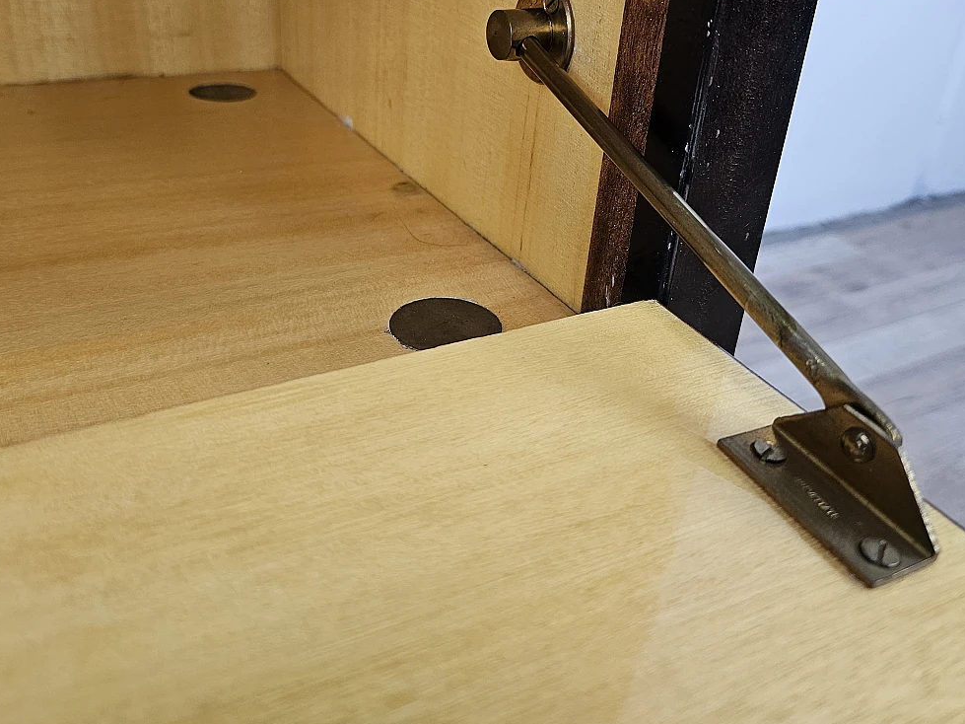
How far from the camera would you say the spot at pixel column 160, row 292 is?
44.6 centimetres.
How far from the camera would you say the metal support rod is?
34.7 centimetres.
Distance of the spot at pixel column 587, row 4 from camera < 30 centimetres? (yes/no)
No.
distance from camera to the spot at pixel column 105, row 458?
32.0 centimetres.
How far away does the spot at pixel column 766, row 505 sit from the point where this was shot?
32.5 centimetres.
Say how far the metal support rod @ column 707, row 245 is from the spot at pixel column 587, row 4.
10.4 centimetres.
